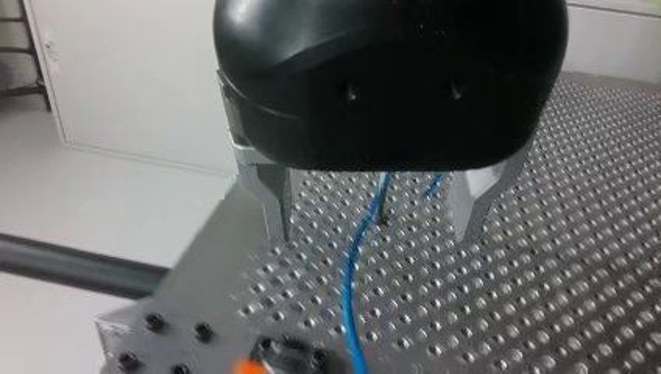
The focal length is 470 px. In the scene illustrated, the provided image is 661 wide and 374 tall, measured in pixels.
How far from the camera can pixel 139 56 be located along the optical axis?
1.470 m

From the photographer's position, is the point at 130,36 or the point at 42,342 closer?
the point at 42,342

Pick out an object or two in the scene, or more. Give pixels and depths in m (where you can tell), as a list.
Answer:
- table [563, 257]: 0.384 m
- blue cable [349, 273]

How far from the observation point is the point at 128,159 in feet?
5.617

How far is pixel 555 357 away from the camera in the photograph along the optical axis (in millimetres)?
298

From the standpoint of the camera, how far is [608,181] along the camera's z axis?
1.635 feet

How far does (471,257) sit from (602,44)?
86.1 centimetres

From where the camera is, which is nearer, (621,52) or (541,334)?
(541,334)

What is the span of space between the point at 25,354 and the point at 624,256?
117.5 centimetres

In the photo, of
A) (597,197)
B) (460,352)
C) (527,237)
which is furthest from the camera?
(597,197)

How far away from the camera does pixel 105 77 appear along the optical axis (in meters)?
1.534

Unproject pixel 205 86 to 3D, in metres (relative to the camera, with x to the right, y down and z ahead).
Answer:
(-0.405, -0.347, 1.484)

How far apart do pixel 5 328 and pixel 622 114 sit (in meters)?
1.320

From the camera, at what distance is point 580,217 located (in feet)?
1.438

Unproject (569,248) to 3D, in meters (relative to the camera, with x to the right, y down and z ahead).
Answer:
(0.195, 0.042, 0.395)

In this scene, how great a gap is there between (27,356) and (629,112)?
4.104ft

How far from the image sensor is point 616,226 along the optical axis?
430 millimetres

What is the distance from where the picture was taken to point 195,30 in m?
1.383
